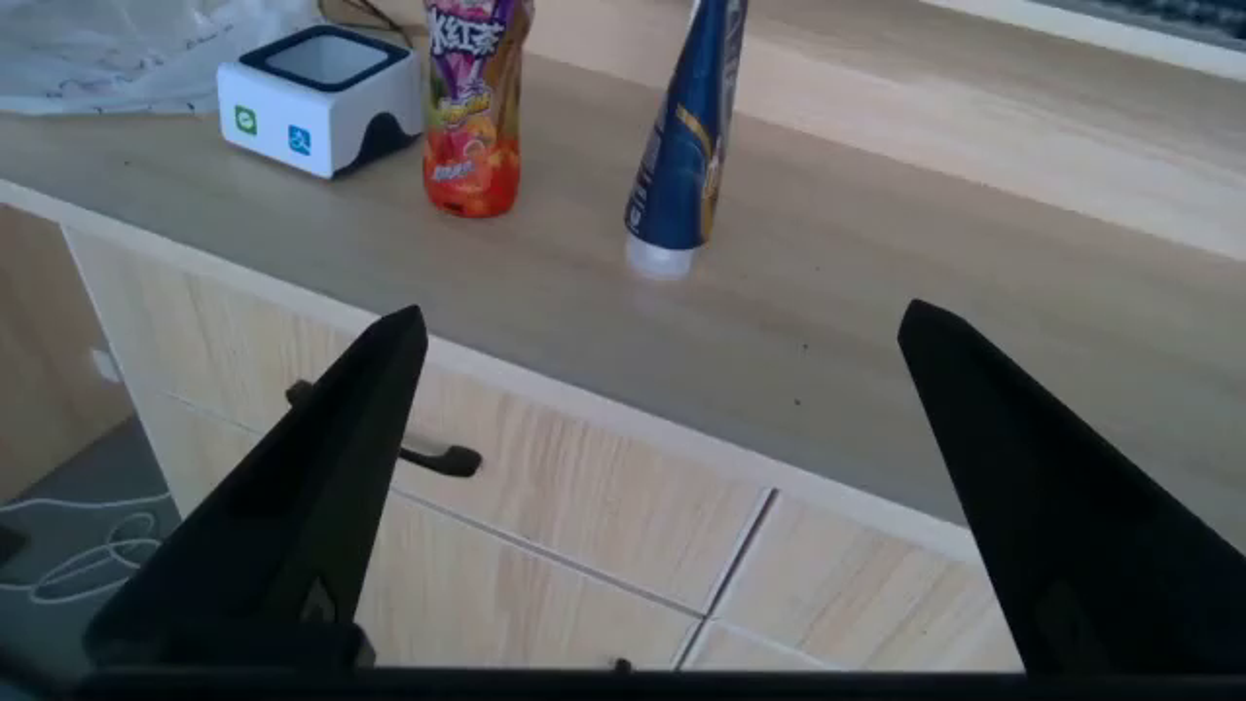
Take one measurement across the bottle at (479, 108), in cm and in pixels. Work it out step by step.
True size ~ 5.5 cm
Edge pixels: (431, 108), (519, 109)
Size in the image = sqrt((519 - 431)**2 + (109 - 108)**2) = 88 px
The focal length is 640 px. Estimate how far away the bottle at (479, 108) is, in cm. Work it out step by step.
Depth = focal length * true size / size in the image = 640 * 5.5 / 88 = 40.0 cm
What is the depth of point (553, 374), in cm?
34.1
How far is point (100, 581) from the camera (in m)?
1.117
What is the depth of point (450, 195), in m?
0.421
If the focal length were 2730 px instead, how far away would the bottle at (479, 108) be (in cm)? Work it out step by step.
Depth = focal length * true size / size in the image = 2730 * 5.5 / 88 = 170.6 cm
